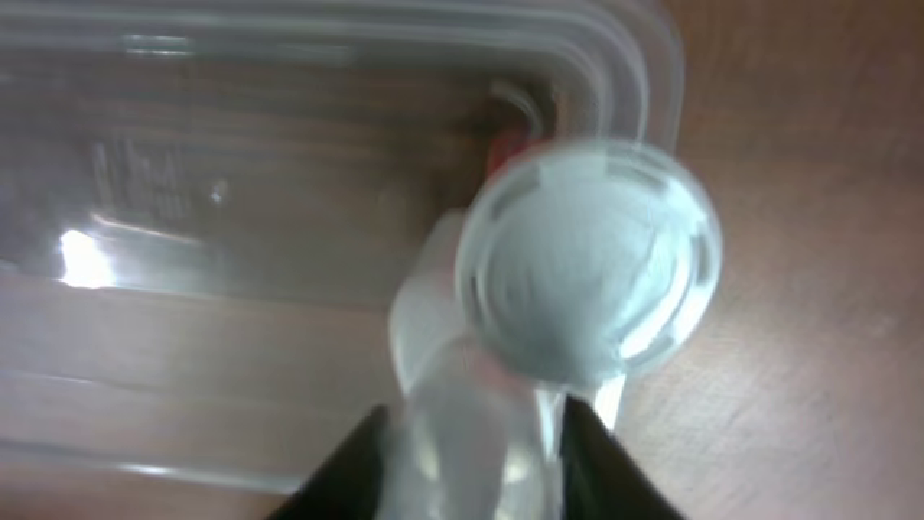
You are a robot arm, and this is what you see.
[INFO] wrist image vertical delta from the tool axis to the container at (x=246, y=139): Up 1.3 inches
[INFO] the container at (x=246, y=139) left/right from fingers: Left 3.7 inches
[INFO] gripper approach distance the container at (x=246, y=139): 5.4 inches
